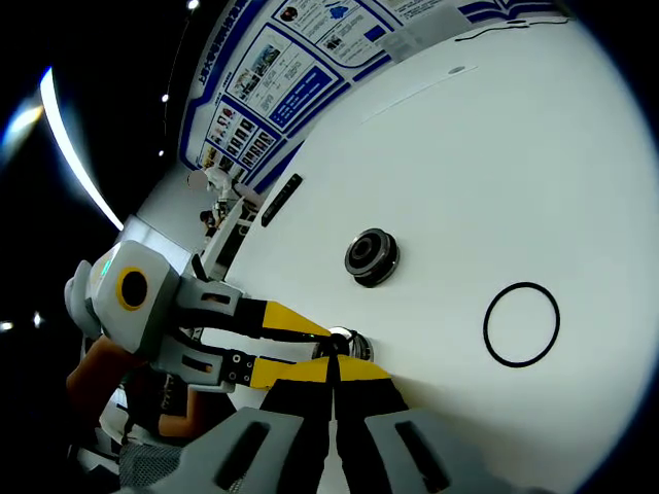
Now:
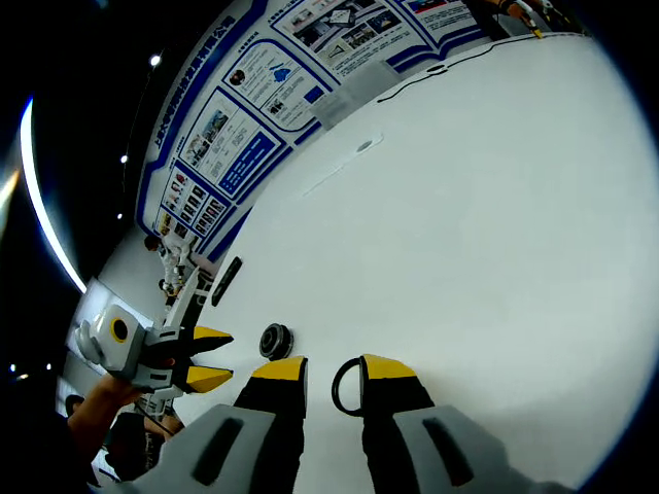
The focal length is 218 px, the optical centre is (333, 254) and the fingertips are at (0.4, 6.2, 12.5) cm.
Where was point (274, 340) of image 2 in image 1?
[373, 252]
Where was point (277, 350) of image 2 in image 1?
[378, 266]
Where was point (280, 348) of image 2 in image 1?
[383, 264]
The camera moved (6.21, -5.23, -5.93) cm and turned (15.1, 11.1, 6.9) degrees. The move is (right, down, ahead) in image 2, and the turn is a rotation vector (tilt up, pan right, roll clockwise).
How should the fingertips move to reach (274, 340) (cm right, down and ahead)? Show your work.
Same point in image 1: (373, 252)
Lens distortion: too large to triangulate
Depth: about 21.0 cm
Right of the camera: about -6.2 cm
Down from the camera: about 8.9 cm
Offset = (right, down, depth) - fingertips = (-6.2, 8.9, 21.0) - (0.4, 6.2, 12.5) = (-6.6, 2.7, 8.5) cm
Would the fingertips close on that exact spot? no
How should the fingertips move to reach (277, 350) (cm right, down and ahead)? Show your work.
Same point in image 1: (378, 266)
Lens distortion: too large to triangulate
Depth: about 20.3 cm
Right of the camera: about -5.8 cm
Down from the camera: about 9.8 cm
Offset = (right, down, depth) - fingertips = (-5.8, 9.8, 20.3) - (0.4, 6.2, 12.5) = (-6.2, 3.6, 7.8) cm
Would the fingertips close on that exact spot? no
